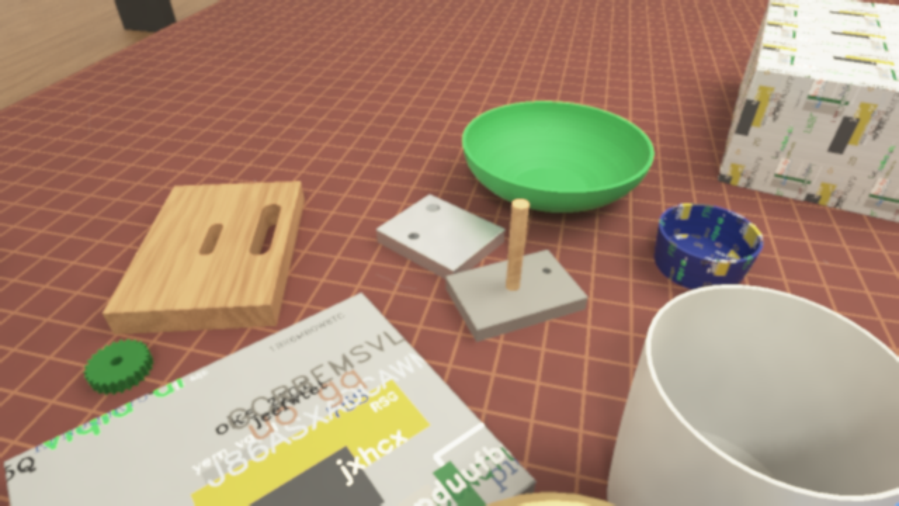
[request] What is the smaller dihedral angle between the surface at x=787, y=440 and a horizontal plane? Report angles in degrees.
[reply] ~87°.
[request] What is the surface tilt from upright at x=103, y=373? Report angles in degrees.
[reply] ~89°.
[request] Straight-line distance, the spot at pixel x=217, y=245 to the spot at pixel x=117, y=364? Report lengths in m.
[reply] ~0.087 meters.
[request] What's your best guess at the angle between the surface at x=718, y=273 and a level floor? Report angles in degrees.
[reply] ~85°.
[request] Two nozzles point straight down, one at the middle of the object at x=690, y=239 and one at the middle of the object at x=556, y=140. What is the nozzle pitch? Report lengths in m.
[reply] ~0.118 meters.
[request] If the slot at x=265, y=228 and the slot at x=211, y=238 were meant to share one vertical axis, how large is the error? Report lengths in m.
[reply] ~0.033 meters.
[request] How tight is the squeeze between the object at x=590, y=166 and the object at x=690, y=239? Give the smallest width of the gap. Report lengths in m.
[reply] ~0.025 meters.
